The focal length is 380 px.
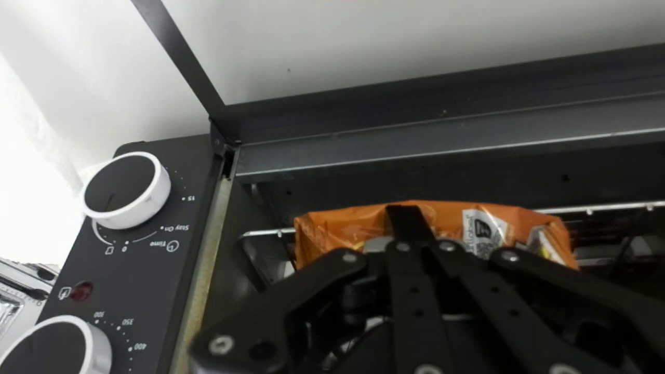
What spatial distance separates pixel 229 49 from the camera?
0.590 ft

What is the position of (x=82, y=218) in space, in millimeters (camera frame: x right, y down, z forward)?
(-146, 17, 221)

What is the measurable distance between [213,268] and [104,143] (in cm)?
15.5

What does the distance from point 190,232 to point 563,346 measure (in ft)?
0.54

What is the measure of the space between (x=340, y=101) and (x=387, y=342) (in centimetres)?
14.2

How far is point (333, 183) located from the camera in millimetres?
235

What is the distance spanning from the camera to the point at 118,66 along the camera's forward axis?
228 millimetres

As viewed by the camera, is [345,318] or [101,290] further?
[101,290]

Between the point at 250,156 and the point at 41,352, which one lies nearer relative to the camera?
the point at 41,352

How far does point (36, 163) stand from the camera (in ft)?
0.68

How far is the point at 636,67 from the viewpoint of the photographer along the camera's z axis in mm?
184

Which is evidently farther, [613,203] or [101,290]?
[613,203]

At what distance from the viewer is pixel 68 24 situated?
21.0 centimetres

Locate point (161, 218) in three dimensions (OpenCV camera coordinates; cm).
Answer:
(-9.1, 1.5, 19.9)

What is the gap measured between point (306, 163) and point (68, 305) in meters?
0.13

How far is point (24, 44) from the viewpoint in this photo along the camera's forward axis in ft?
0.72

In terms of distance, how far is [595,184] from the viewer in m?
0.24
